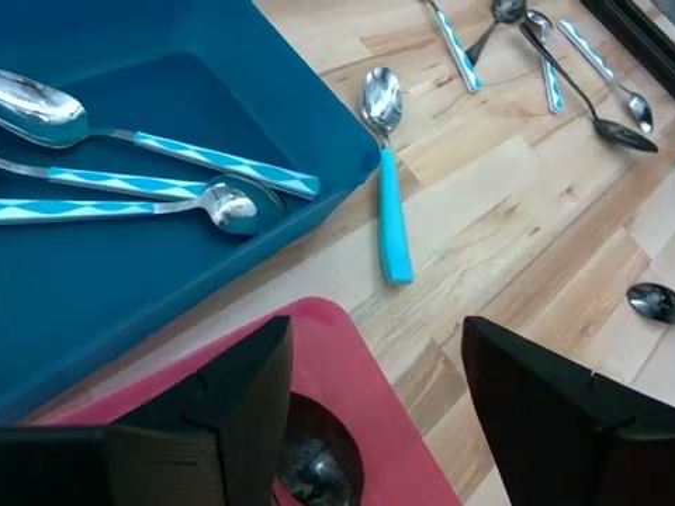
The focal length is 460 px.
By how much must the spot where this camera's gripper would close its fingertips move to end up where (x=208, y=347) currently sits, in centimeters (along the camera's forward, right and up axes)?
(14.0, -8.1, -3.2)

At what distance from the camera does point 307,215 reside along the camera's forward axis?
24.2 cm

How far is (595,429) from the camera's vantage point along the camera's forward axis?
2.34 inches

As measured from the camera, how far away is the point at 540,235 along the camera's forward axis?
1.288 ft

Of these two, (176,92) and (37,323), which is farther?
(176,92)

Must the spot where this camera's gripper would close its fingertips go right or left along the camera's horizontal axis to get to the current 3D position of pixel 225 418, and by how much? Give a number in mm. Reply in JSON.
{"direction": "left", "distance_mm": 25}

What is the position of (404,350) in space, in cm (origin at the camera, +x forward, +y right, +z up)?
(29.6, 4.3, -6.4)

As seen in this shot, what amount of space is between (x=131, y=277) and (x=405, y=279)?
16.9cm

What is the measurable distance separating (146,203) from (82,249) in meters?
0.04

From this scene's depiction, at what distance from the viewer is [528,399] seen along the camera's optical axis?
0.08 metres

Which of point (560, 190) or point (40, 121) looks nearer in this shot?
point (40, 121)

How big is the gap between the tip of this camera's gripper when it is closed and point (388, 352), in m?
0.19

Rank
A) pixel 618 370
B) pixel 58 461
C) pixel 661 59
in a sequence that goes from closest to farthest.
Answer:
pixel 58 461 → pixel 618 370 → pixel 661 59

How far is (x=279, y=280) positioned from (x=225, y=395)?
22.1cm

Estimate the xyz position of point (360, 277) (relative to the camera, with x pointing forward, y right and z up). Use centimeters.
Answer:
(30.8, 1.6, -1.7)

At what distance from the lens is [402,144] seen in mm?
380

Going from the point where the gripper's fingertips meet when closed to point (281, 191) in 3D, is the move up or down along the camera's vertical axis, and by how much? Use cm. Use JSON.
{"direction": "up", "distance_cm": 6.2}

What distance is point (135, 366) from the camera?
0.24m

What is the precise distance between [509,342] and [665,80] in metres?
0.71

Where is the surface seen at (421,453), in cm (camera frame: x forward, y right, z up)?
(25.4, 4.7, -11.3)

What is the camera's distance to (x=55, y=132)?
0.841ft

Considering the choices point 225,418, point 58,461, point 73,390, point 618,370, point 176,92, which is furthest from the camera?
point 618,370

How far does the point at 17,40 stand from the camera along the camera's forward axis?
0.25 metres

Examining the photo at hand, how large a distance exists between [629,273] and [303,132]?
322mm

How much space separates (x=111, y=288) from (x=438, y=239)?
22.6 cm

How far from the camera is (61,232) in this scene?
9.88 inches

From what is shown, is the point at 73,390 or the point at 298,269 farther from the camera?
the point at 298,269
